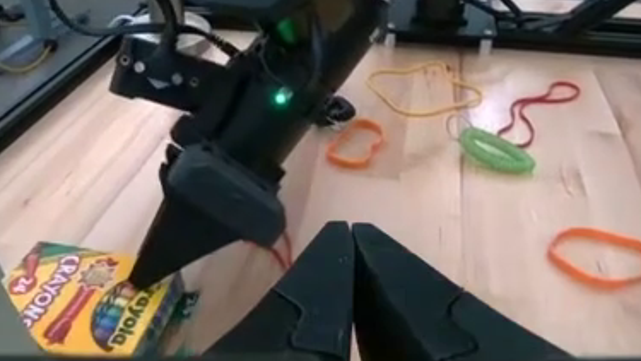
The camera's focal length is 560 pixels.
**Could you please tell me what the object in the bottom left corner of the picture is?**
It is a yellow and green box of Crayola crayons.

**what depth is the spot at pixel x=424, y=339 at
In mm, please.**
64 millimeters.

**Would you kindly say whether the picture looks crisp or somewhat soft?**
The picture looks somewhat soft, with fine details slightly blurred.

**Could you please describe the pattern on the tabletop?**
The tabletop has a pale wood-grain pattern with visible seams between planks.

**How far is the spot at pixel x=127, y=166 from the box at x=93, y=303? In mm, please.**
172 millimeters.

